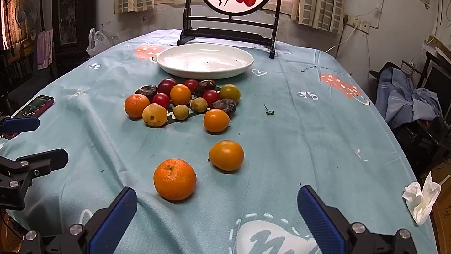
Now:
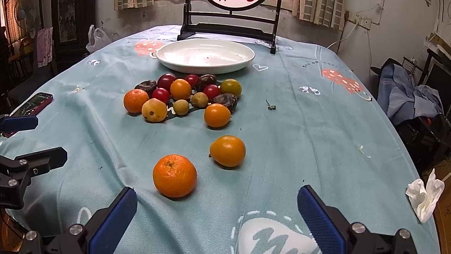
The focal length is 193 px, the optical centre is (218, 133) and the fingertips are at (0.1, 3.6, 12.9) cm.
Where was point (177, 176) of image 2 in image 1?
[177, 180]
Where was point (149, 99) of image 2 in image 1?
[149, 104]
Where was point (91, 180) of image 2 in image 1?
[92, 183]
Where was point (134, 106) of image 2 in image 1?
[135, 111]
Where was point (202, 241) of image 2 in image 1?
[201, 242]
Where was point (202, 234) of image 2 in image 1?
[201, 235]
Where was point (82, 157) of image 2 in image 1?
[82, 160]
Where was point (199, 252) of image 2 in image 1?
[198, 253]
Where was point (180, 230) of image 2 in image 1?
[180, 232]
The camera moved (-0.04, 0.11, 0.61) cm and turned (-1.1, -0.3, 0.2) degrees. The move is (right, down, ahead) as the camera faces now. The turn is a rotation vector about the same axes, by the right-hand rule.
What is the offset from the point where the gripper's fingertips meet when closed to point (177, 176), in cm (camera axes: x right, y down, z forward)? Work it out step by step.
In image 1: (177, 180)
Lens distortion: small
Corrected for the turn = (177, 180) rotated by (1.1, 0.3, -0.2) degrees = (178, 176)
Disparity in x = 178 − 177 = 1 px, too small to triangulate
Estimated depth ≈ 17.9 cm
Right of the camera ≈ -3.9 cm
Down from the camera ≈ 4.2 cm
From the fingertips = (right, down, depth) − fingertips = (-3.9, 4.2, 17.9) − (0.1, 3.6, 12.9) = (-4.0, 0.6, 5.0) cm
Would closing now pinch that exact spot? no
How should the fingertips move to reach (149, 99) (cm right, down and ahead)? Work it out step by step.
In image 1: (149, 104)
Lens distortion: small
Corrected for the turn = (149, 104) rotated by (1.1, 0.3, -0.2) degrees = (150, 100)
Disparity in x = 150 − 149 = 1 px, too small to triangulate
Estimated depth ≈ 30.5 cm
Right of the camera ≈ -11.6 cm
Down from the camera ≈ -5.6 cm
From the fingertips = (right, down, depth) − fingertips = (-11.6, -5.6, 30.5) − (0.1, 3.6, 12.9) = (-11.7, -9.2, 17.6) cm
Would closing now pinch that exact spot? no
